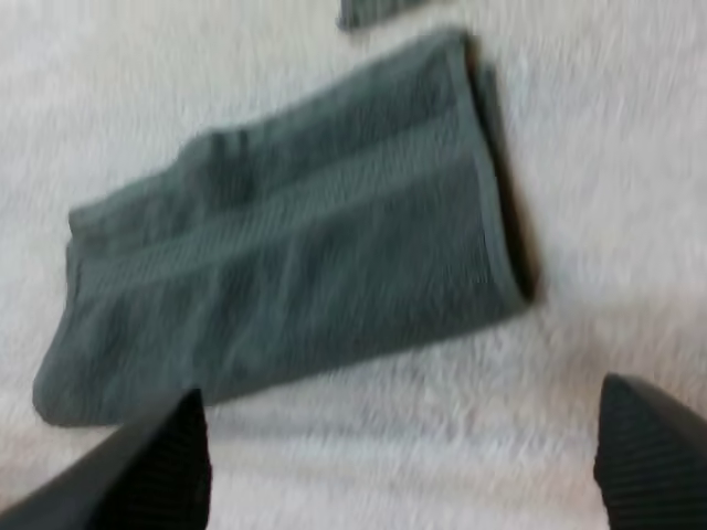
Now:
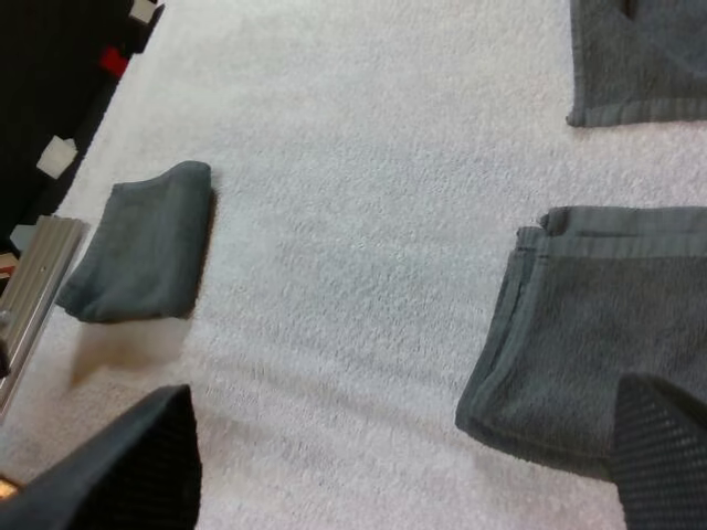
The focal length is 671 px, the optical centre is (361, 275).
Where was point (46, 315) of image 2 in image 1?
out of view
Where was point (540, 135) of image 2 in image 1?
[314, 51]
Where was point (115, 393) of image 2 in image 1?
out of view
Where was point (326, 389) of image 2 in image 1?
hidden
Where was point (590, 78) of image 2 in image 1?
out of view
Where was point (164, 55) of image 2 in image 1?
out of view
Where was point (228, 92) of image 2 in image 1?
out of view
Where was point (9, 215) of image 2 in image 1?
out of view
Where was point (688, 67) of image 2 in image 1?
out of view
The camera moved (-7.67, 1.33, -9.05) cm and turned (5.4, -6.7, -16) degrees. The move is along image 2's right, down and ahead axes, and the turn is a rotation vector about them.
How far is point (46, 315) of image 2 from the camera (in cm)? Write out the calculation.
Match in image 1: out of view, so can't triangulate
Depth by eye ≈ 70.6 cm
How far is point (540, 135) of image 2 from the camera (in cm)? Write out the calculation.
Match in image 1: (314, 51)
Lens distortion: small
With the camera's turn undone = (314, 51) rotated by (-5.4, 6.7, 16) degrees = (445, 125)
Disparity in x = 445 - 540 = -95 px
Pixels from centre = 445 - 361 = 84 px
Depth = (focal length × move right - pixels from centre × move ahead) / disparity = (671 × (-7.67) - 84 × (-9.05)) / (-95) = (-5146.57 - (-760.2)) / (-95) = -4386.37 / (-95) = 46.2 cm
